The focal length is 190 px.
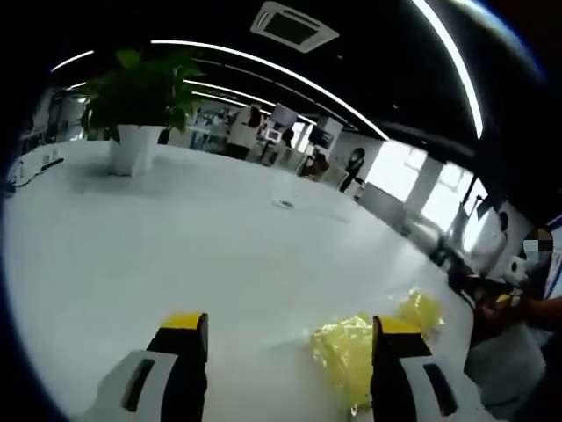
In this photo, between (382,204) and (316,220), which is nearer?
(316,220)

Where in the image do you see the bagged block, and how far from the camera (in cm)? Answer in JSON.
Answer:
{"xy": [347, 352], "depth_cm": 12.5}

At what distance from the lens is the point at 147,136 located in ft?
0.965

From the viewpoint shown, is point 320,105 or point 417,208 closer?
point 417,208

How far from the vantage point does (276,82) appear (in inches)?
149.26

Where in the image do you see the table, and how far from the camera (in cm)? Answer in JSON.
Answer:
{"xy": [176, 229], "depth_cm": 24.3}

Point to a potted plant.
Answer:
(136, 97)

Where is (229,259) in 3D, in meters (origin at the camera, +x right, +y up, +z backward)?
(-0.082, -0.040, -0.239)

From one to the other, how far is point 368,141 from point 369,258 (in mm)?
6205

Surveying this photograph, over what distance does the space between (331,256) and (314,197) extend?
45.4cm

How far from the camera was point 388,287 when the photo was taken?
33.1 centimetres

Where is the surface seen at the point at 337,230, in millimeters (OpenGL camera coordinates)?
(132, -3, -508)

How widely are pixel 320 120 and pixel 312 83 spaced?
288.6 cm

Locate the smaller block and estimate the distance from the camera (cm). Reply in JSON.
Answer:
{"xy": [420, 309], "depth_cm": 21.9}

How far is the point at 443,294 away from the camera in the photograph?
1.336 ft

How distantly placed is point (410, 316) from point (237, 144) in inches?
105.01

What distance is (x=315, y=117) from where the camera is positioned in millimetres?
6000

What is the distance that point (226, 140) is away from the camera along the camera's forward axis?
256.5cm

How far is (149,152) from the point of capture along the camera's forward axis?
338mm

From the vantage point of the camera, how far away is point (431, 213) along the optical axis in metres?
3.646

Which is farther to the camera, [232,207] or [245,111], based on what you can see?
[245,111]
